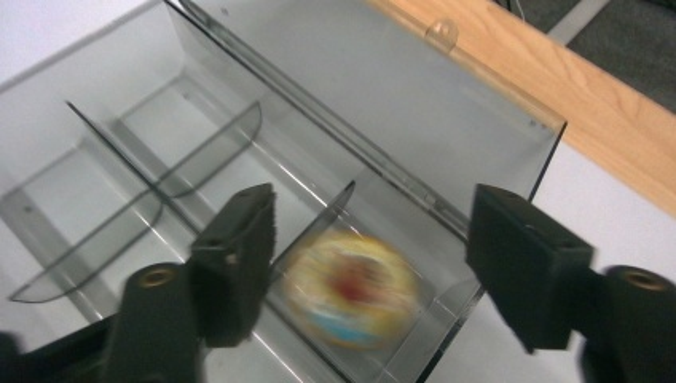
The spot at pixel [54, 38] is zero inches above the table.
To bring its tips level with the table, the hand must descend two inches.
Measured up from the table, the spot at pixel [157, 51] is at one inch.
